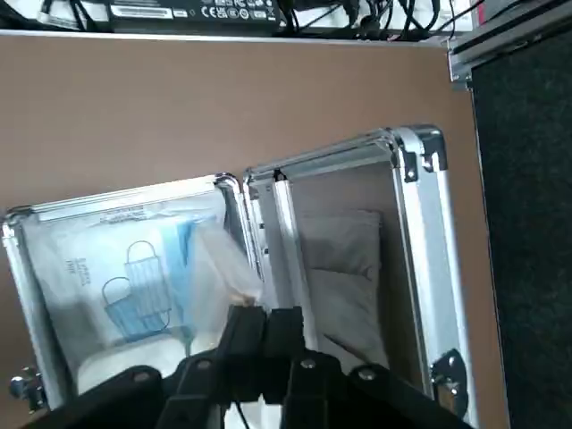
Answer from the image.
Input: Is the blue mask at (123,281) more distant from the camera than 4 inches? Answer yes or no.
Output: Yes
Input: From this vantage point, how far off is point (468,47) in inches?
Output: 21.0 inches
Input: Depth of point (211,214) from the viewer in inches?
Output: 11.6 inches
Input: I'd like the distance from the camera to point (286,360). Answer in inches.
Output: 4.3 inches
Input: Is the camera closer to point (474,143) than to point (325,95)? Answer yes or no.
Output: No
